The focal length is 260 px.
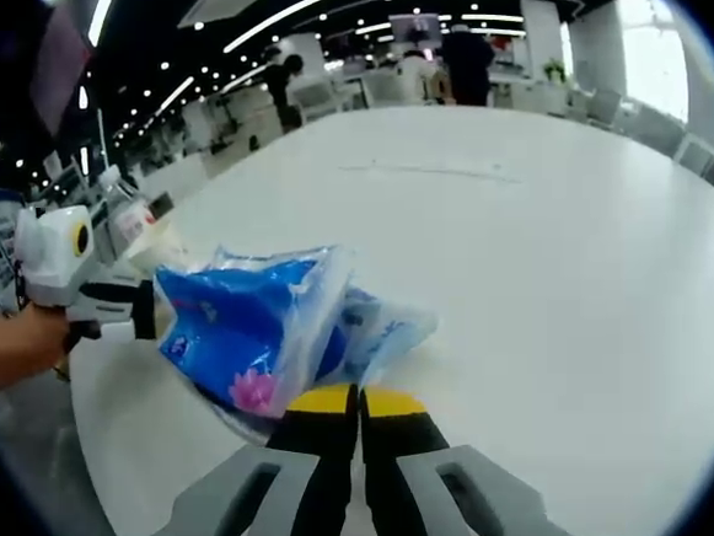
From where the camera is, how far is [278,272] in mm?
141

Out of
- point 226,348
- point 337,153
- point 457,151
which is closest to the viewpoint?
point 226,348

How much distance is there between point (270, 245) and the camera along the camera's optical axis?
28.5 centimetres

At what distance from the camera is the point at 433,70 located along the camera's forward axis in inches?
81.72

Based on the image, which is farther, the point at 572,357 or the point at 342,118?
the point at 342,118

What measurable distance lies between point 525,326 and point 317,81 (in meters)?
2.87

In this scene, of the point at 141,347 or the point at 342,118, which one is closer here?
the point at 141,347

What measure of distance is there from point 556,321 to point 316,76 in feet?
9.51

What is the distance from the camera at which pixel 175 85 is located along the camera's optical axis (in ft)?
10.92

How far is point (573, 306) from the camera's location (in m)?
0.14

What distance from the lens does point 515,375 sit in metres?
0.12

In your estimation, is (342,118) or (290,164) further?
(342,118)

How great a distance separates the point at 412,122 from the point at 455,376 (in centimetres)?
66.2

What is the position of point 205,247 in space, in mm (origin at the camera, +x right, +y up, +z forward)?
(-216, 30, 328)

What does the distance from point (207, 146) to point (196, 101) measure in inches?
43.14

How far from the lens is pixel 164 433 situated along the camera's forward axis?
131 mm

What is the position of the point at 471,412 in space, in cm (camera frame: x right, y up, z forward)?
(6.2, -7.8, 11.6)

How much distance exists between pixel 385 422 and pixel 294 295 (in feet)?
0.25

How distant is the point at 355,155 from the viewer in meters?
0.46

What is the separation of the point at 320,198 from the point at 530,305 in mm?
287

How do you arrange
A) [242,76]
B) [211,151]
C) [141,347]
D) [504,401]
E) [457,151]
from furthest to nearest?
[211,151] → [242,76] → [457,151] → [141,347] → [504,401]

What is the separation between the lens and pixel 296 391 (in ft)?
0.38

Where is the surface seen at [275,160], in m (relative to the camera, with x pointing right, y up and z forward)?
(-0.202, 0.270, 0.592)
